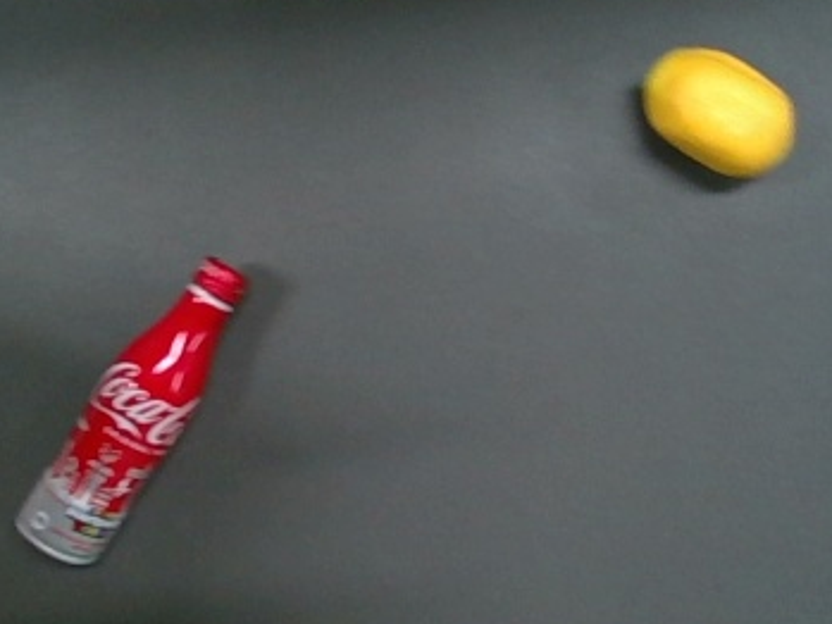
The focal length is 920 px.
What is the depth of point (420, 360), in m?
0.539
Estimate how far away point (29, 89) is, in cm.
55.2
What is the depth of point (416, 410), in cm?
54.0
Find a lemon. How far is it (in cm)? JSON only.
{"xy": [718, 110], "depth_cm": 47.8}
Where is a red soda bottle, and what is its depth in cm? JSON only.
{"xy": [132, 417], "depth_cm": 50.8}
